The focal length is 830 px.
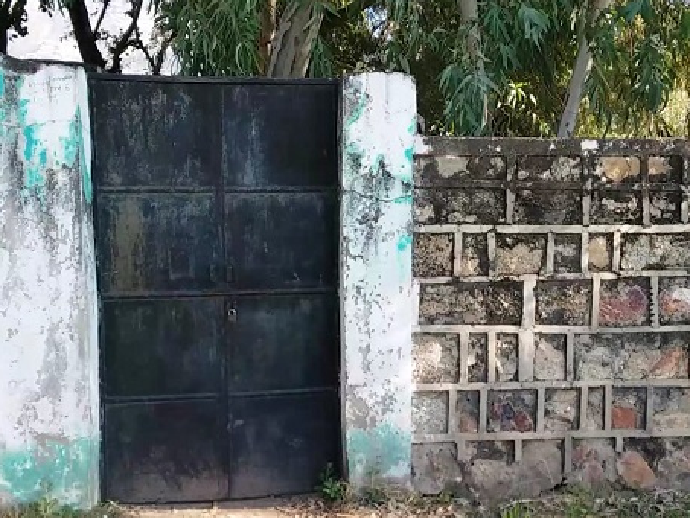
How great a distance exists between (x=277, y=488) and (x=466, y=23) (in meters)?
3.53

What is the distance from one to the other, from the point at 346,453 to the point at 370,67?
496cm

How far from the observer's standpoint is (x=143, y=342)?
3.54 m

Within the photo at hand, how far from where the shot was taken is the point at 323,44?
6.51 m

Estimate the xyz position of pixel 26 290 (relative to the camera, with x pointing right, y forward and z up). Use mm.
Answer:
(-1263, 3344, -124)

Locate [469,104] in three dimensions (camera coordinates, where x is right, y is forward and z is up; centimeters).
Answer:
(82, 540, 101)

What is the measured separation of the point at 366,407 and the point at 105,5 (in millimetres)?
9184

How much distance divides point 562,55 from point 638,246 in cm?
377

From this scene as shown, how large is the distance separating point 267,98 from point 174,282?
0.87 m

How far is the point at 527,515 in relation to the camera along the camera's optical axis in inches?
137

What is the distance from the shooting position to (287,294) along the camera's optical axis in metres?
3.59

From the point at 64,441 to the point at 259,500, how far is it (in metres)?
0.86

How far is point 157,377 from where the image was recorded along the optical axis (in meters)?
3.56

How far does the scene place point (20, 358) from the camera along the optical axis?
3.37 metres

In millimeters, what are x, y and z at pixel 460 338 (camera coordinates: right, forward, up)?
(506, 3610, -349)

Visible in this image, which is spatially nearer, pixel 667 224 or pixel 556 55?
pixel 667 224

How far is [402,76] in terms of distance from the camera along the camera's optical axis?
346 centimetres

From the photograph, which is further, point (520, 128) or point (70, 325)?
point (520, 128)

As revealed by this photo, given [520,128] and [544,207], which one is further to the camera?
[520,128]

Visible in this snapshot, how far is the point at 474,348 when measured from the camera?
3.64 meters

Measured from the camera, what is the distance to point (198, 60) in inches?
224
